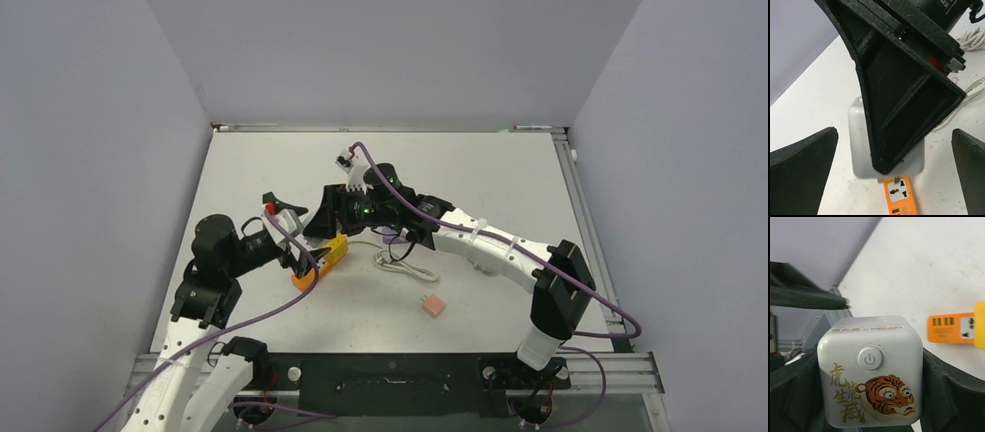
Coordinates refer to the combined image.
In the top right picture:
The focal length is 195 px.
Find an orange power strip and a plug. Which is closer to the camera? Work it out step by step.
Orange power strip: at (901, 196), depth ≈ 34.9 cm
Plug: at (859, 134), depth ≈ 13.6 cm
Depths: 13.6 < 34.9
Closer to the camera: plug
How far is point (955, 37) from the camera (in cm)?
55.0
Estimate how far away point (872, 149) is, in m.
0.13
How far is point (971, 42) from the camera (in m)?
0.49
